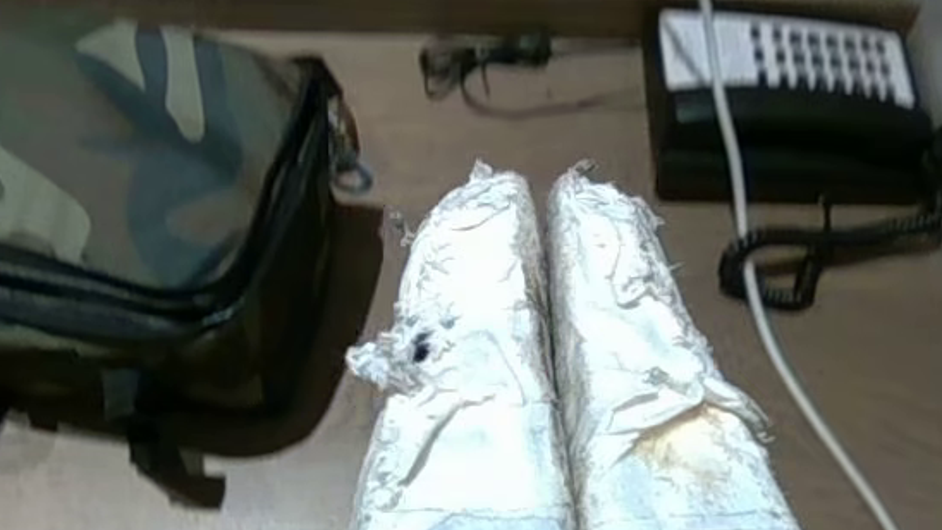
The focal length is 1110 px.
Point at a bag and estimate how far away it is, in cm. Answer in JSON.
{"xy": [52, 193], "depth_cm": 66.0}
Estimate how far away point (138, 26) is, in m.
0.712
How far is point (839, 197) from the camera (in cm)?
85.0
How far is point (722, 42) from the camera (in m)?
0.876
